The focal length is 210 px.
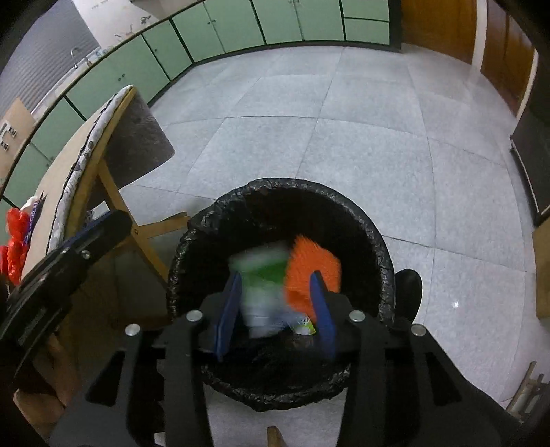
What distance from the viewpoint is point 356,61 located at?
102.4 centimetres

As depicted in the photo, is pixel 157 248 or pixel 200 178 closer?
pixel 157 248

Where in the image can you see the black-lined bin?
(193, 237)

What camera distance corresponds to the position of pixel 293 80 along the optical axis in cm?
102.3

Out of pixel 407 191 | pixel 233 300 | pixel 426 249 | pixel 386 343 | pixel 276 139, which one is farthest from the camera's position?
pixel 276 139

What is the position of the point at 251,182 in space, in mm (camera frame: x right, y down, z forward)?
(-41, -69, 338)

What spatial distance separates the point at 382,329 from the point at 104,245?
0.143 metres

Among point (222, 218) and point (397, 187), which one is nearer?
point (222, 218)

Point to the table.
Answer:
(74,161)

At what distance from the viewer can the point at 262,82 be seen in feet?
3.581

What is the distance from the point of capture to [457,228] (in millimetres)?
474

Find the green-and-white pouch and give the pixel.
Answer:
(263, 292)

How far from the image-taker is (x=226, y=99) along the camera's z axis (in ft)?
3.589

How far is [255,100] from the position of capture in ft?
3.280

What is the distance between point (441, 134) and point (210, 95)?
4.504 ft

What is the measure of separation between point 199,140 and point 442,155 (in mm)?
1101

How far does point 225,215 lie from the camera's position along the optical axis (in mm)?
334

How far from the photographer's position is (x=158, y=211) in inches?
31.56

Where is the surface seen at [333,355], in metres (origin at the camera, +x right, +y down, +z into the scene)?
(0.020, 0.045, 0.060)

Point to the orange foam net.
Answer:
(310, 271)

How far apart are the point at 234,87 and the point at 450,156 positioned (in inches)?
50.55
